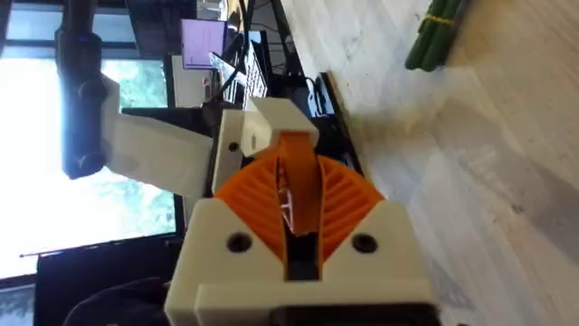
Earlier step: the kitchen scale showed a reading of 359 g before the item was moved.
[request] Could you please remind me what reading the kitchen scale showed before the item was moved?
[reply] The kitchen scale showed 359 g before the item was moved.
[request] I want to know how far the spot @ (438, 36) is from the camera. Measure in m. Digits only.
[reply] 0.25
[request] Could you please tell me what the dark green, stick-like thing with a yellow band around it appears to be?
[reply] It appears to be a bundle of dark green stalks or sticks held together by a yellow band.
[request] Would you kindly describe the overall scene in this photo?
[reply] The photo shows a white and orange gripper over a light wood-look surface, with the view turned on its side. A banded green bundle lies on the surface, and computer equipment sits in the background. Bright daylight comes in through large windows, with greenery visible outside.
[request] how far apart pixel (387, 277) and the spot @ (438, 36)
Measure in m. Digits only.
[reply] 0.22
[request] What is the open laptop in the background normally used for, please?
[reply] A laptop is normally used for computing tasks such as writing, programming or browsing the internet.
